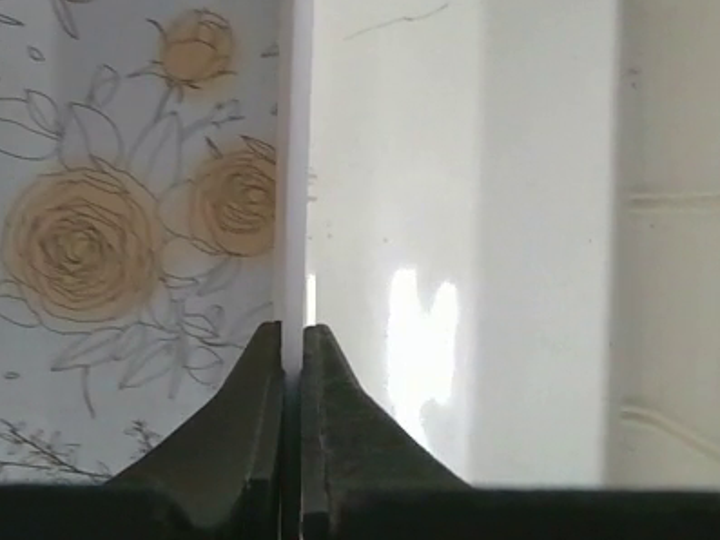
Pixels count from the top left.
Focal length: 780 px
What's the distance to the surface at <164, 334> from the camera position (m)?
~0.192m
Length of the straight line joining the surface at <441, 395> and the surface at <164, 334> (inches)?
~2.8in
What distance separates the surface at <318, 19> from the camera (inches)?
~7.2in
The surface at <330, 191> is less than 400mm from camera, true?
Yes
